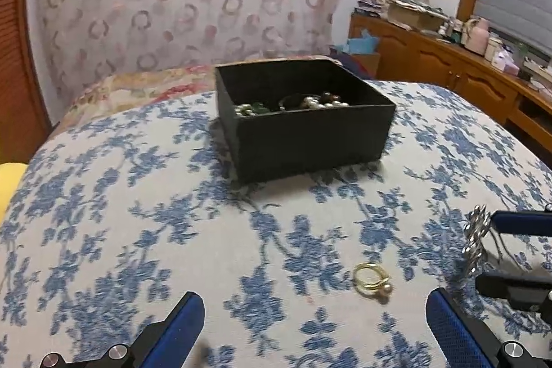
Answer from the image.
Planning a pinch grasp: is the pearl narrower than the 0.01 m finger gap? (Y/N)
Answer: N
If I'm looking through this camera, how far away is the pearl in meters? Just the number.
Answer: 0.160
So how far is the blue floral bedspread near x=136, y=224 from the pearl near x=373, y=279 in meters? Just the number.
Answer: 0.164
